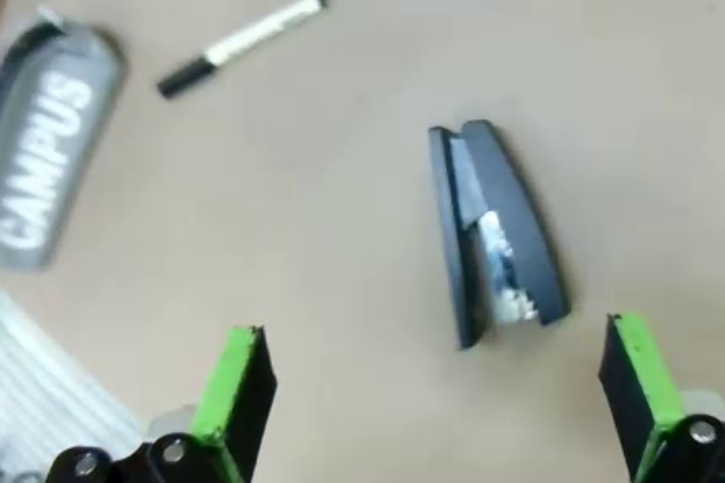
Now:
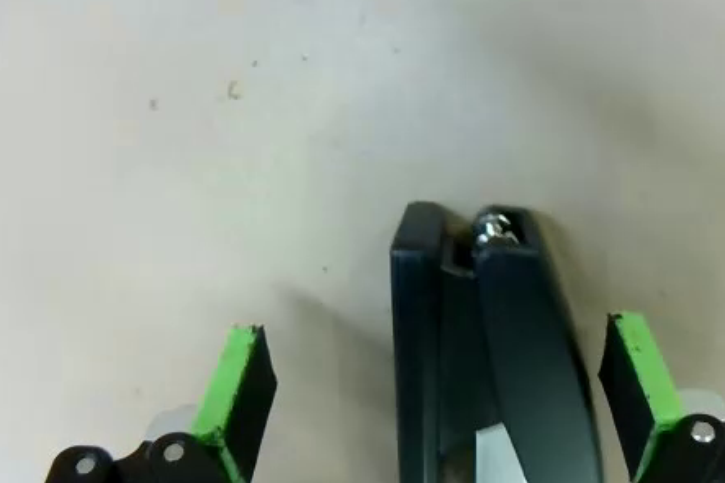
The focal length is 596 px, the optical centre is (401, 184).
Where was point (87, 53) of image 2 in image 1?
[292, 95]
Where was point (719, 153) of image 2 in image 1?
[577, 85]
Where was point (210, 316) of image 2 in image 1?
[355, 214]
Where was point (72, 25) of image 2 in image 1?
[283, 84]
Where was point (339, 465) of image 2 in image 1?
[425, 295]
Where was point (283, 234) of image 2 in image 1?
[391, 161]
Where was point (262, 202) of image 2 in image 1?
[380, 148]
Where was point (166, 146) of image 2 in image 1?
[333, 131]
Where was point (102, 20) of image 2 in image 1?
[299, 79]
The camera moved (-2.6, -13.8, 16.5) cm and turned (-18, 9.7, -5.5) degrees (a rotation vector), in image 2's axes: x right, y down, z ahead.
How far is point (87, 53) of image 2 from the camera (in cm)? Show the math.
In image 1: (292, 95)
Lens distortion: too large to triangulate
Estimated depth ≈ 15.7 cm
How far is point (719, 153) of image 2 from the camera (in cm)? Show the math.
In image 1: (577, 85)
Lens distortion: too large to triangulate
Estimated depth ≈ 13.5 cm
